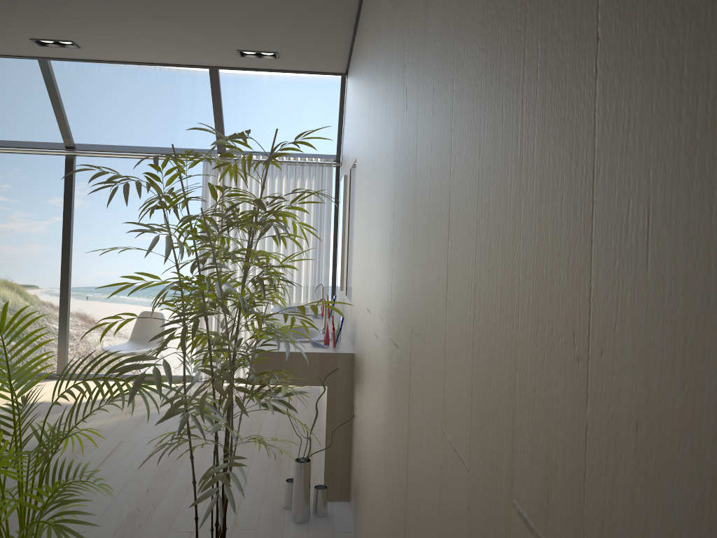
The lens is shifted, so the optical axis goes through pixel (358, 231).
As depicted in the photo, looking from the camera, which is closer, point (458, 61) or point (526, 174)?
point (526, 174)

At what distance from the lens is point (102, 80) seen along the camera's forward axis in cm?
1516

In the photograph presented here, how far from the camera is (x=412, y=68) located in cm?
155

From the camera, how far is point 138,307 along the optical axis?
15.5 meters

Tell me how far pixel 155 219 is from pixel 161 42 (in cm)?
1171

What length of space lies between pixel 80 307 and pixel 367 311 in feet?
46.6

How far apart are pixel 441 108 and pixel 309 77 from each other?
15394 mm

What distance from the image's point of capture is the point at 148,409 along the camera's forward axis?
2.00 metres

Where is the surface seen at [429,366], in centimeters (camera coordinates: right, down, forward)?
(14, 26, 119)

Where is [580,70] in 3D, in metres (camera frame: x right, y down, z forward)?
(0.20, -0.14, 0.55)

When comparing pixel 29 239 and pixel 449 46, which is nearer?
pixel 449 46

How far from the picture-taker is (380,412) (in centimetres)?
197

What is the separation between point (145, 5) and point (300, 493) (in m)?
2.94

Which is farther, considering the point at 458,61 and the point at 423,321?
the point at 423,321

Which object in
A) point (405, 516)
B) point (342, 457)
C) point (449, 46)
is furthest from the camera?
point (342, 457)

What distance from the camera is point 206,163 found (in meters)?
5.67

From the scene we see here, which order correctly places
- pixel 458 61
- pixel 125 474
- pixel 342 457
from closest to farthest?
pixel 458 61
pixel 342 457
pixel 125 474

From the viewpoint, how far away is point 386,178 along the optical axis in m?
2.02

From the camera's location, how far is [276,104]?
1601 centimetres

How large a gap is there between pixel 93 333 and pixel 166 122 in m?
5.51

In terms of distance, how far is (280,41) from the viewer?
14.5ft

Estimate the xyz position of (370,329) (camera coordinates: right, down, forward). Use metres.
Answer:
(0.05, 0.38, 2.41)

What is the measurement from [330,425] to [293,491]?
38cm
